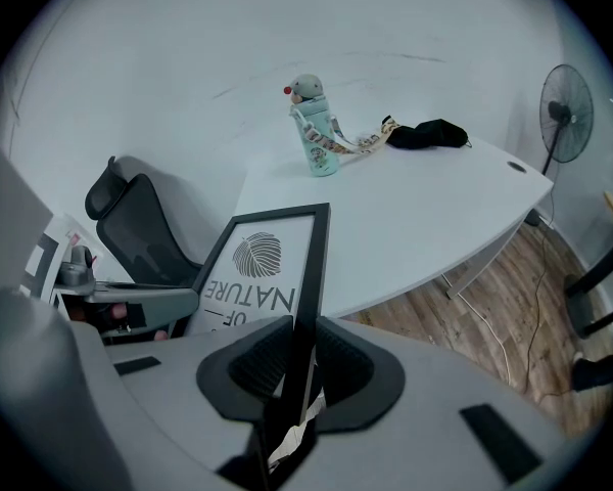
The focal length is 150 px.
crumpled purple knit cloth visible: No.
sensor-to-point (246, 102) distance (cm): 38.4
